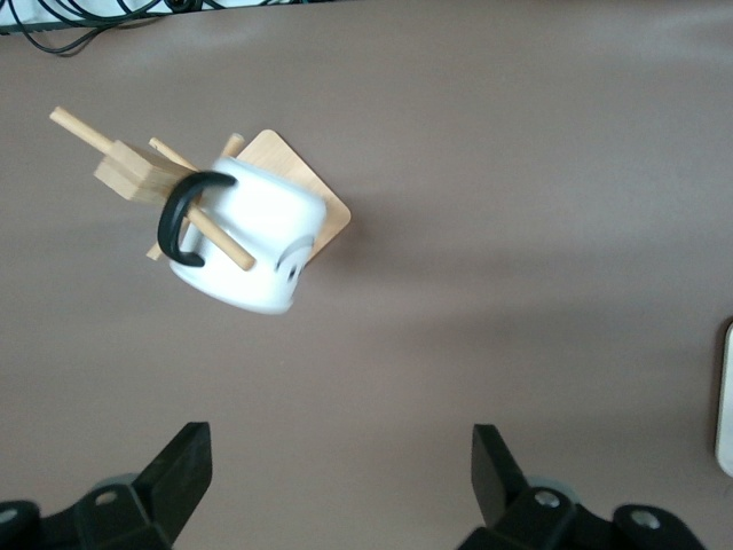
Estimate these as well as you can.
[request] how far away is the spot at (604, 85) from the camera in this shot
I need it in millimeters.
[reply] Roughly 565 mm from the viewpoint.
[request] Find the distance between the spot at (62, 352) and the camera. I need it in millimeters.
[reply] About 606 mm.
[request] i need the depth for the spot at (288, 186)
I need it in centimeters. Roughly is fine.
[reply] It's 31 cm away.
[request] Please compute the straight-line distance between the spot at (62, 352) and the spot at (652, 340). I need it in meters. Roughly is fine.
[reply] That's roughly 0.80 m.
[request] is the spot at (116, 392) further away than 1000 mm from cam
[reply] Nope.
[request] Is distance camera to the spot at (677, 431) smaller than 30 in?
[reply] Yep.
